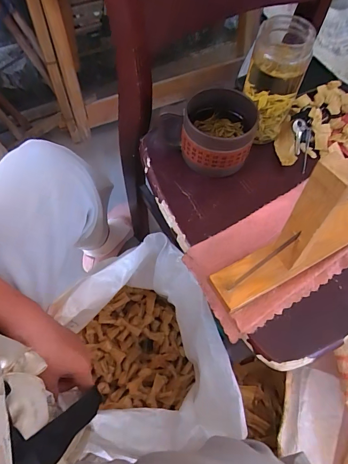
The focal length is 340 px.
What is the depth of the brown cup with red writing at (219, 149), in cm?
45.7
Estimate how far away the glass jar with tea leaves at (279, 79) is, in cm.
44.3
